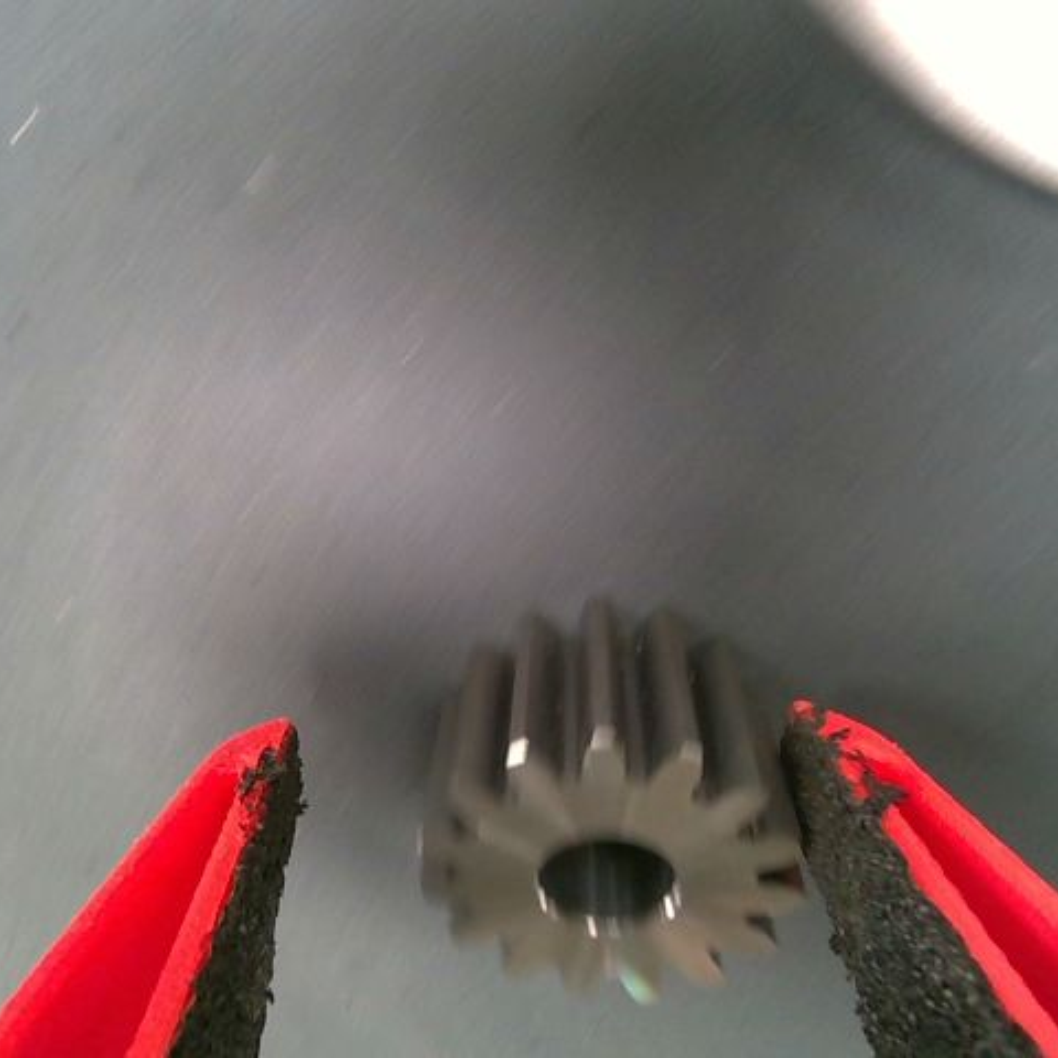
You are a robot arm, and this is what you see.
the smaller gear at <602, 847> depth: 9.3cm
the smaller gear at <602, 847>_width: 3.7cm
